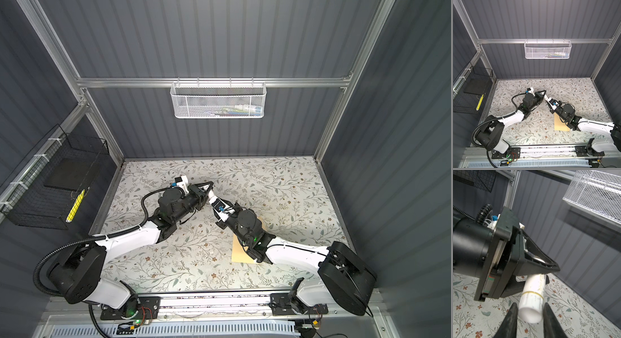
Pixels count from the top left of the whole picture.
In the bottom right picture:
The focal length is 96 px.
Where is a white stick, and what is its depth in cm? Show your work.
Pixel: (533, 288)
Edge pixels: (521, 297), (543, 299)
Size in the image = sqrt((543 - 521)^2 + (299 - 297)^2) = 22 px
True size: about 2.4 cm
Distance from the camera = focal length * true size / size in the image = 96 * 2.4 / 22 = 10.5 cm
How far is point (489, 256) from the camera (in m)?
0.081
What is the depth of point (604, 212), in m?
0.325
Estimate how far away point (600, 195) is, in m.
0.328
